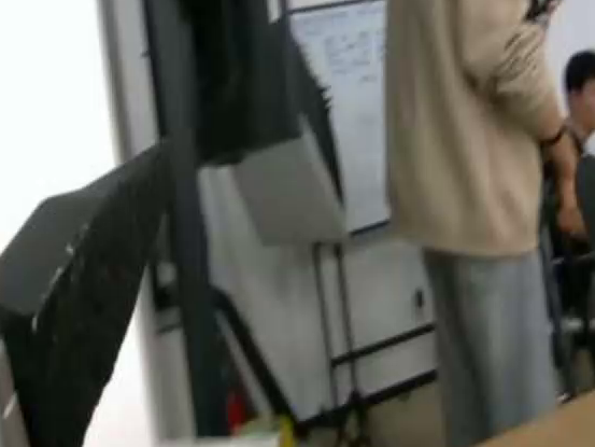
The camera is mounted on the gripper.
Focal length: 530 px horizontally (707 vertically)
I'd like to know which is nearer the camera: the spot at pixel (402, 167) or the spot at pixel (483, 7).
spot at pixel (483, 7)
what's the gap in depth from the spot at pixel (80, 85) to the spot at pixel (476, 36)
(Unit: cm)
40.9
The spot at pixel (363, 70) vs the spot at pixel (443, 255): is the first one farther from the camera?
Yes.
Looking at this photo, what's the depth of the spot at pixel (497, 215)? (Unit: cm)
118.4
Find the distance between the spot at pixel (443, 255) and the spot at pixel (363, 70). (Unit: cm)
164.8
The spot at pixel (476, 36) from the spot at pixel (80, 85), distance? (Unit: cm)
81.3
